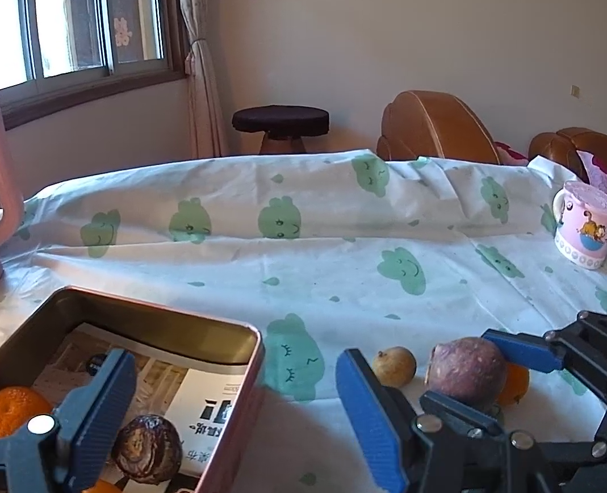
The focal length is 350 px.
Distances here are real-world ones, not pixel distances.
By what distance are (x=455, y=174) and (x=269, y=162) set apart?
23.4 cm

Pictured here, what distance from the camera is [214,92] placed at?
6.834ft

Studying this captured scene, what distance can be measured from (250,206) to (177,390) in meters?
0.207

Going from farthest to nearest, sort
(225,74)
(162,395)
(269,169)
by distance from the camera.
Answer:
(225,74) > (269,169) > (162,395)

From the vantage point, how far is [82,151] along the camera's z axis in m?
1.213

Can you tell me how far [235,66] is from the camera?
7.277ft

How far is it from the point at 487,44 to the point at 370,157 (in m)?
2.374

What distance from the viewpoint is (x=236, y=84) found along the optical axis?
2.281 metres

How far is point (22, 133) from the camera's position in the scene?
0.873m

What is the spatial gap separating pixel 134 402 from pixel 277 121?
189.2cm

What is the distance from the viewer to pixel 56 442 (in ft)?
0.184

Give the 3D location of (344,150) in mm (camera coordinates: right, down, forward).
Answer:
(312, -692, 2446)

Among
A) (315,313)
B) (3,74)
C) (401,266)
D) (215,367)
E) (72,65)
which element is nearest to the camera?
(215,367)

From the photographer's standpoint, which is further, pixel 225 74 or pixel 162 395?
pixel 225 74

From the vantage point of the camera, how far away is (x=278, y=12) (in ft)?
6.572

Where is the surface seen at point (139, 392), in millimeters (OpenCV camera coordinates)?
(-96, 89, 179)

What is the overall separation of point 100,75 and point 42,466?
181.0 centimetres

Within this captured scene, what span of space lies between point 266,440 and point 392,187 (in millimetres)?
298

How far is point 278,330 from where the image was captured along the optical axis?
9.34 inches

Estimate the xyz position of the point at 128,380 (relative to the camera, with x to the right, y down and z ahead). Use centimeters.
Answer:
(-5.5, 4.3, 9.4)

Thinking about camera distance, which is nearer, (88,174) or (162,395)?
(162,395)

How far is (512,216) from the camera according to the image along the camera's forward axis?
0.397m

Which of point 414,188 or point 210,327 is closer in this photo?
point 210,327
